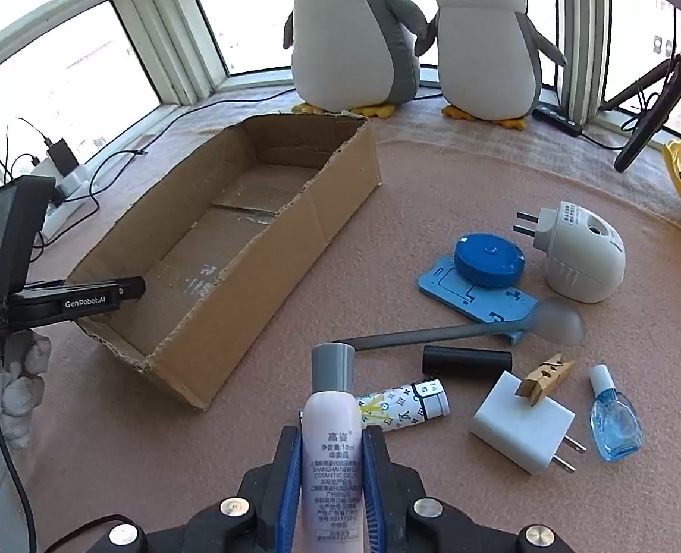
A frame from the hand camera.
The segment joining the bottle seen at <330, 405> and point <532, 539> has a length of 68 mm.
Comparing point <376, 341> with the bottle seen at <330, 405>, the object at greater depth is point <376, 341>.
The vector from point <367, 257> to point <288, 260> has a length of 63 mm.
